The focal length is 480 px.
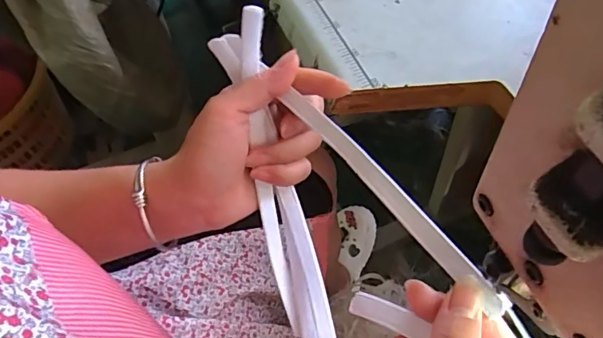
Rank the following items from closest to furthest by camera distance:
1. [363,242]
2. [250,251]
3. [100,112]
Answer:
[250,251]
[100,112]
[363,242]

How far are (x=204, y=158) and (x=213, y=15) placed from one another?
1463mm

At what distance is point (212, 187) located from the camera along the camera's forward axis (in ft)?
1.039

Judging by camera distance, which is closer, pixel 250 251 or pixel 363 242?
pixel 250 251

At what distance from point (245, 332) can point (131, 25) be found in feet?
1.882

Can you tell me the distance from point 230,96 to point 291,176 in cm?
7.0

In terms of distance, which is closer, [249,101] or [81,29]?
[249,101]

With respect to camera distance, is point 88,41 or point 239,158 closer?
point 239,158

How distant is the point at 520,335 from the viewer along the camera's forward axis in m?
0.230

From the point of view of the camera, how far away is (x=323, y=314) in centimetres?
33.1

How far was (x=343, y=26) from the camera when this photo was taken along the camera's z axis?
1.757 ft

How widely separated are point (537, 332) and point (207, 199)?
20.7 centimetres

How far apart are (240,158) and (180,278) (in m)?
0.241

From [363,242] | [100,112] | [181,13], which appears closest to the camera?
[100,112]

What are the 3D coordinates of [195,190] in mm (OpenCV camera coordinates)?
(-69, 14, 318)

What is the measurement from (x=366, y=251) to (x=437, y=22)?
59.1cm

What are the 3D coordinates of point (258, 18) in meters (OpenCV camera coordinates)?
(-0.027, -0.094, 0.301)

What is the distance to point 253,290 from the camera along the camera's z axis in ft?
1.792

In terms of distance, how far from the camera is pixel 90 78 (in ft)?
2.505

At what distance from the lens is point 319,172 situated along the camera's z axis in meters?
0.642

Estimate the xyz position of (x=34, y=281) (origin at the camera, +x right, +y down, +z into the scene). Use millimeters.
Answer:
(-124, 52, 231)

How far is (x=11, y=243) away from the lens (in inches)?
9.13

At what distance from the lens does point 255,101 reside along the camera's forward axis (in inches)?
12.35
